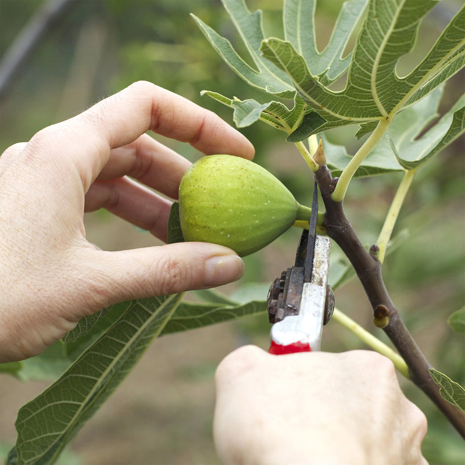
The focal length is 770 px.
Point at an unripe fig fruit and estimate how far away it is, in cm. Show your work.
Location: (235, 204)
Opposite edges: (179, 192), (308, 220)
Apparent size = √((308 - 179)² + (220 - 192)²) = 132 px
Physical size ≈ 6.4 cm
Distance = focal length · physical size / apparent size = 770 · 6.4 / 132 = 37.3 cm
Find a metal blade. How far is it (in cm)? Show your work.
Location: (311, 237)
Opposite edges: (307, 281), (316, 183)
Apparent size = √((316 - 307)² + (281 - 183)²) = 98 px
Physical size ≈ 4.6 cm
Distance = focal length · physical size / apparent size = 770 · 4.6 / 98 = 36.1 cm
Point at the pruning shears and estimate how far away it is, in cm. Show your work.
Location: (301, 294)
Opposite edges: (290, 352), (315, 182)
Apparent size = √((315 - 290)² + (352 - 182)²) = 172 px
Physical size ≈ 7.7 cm
Distance = focal length · physical size / apparent size = 770 · 7.7 / 172 = 34.5 cm
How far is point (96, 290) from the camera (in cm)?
36.1
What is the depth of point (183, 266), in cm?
36.9
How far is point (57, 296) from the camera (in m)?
0.356
